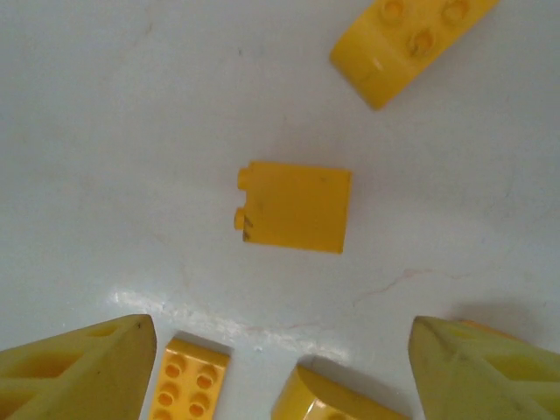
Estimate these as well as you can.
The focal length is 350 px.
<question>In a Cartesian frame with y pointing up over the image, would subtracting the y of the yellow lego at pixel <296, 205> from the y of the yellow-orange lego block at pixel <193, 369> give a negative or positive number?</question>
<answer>Negative</answer>
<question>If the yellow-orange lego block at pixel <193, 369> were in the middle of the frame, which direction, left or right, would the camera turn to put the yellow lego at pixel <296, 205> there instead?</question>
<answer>Right</answer>
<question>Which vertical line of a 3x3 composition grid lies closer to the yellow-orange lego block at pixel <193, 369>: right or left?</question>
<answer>Left</answer>
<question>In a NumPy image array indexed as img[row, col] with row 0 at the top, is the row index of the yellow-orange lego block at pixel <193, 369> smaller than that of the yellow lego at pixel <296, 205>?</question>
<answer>No</answer>
